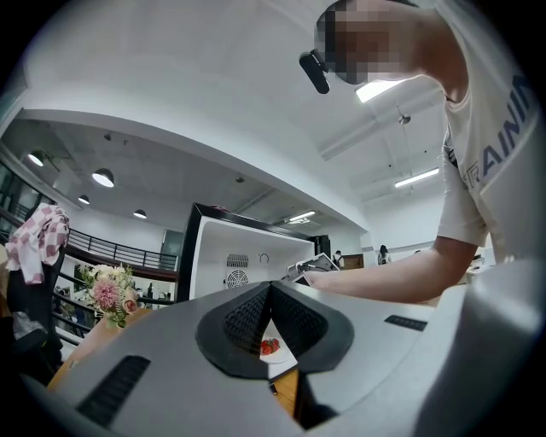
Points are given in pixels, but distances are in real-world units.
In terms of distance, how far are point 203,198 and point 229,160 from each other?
273.7 centimetres

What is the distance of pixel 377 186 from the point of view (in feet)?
10.666

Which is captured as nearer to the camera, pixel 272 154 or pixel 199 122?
pixel 199 122

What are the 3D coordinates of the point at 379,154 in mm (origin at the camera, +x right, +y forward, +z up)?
(2550, 2289, 1512)

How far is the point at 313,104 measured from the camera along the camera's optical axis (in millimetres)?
1741

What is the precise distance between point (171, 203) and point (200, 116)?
11.677 feet

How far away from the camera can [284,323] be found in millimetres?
82

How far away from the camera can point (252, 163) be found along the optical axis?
144.2 cm

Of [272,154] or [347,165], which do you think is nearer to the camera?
[272,154]

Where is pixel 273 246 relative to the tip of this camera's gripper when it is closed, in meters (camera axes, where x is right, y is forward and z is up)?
(0.004, 0.349, -0.044)

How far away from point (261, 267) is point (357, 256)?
15.224ft

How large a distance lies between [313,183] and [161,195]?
4233mm

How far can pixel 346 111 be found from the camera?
5.639 feet

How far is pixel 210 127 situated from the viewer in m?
1.194

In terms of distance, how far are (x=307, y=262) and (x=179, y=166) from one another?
3166 millimetres

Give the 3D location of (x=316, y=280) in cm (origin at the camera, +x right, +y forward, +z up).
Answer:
(9.0, 23.0, -11.9)

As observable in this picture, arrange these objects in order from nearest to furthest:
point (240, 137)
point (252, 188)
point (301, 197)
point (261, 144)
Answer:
point (240, 137)
point (261, 144)
point (301, 197)
point (252, 188)

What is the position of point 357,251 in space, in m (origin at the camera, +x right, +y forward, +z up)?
(3.091, 3.956, -1.124)

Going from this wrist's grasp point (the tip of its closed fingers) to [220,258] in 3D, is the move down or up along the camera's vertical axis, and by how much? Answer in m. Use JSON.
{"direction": "down", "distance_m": 0.084}

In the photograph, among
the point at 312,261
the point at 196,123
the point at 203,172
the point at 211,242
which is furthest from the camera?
the point at 203,172

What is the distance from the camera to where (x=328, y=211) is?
8.418 ft

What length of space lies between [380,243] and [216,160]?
193.93 inches

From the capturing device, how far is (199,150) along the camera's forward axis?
1.172 meters

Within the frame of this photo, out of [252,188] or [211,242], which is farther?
[252,188]

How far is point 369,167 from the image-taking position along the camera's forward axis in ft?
8.879

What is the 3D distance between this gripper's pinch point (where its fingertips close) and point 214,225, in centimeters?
19.8

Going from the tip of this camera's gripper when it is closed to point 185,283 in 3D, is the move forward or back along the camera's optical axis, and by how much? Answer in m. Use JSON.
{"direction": "forward", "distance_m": 0.070}
